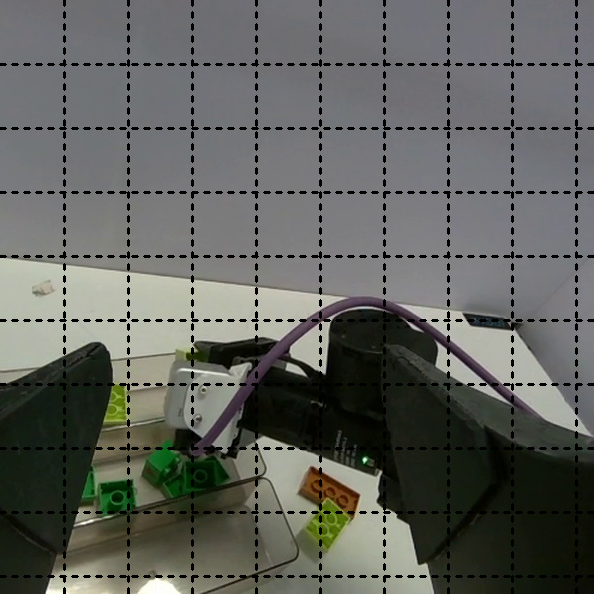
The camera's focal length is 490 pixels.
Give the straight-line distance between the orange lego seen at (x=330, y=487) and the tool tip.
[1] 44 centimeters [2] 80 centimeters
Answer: [1] 44 centimeters
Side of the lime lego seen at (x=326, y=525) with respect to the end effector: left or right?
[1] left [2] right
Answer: [2] right
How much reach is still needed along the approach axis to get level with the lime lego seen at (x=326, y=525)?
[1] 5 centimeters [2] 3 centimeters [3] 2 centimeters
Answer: [1] 5 centimeters
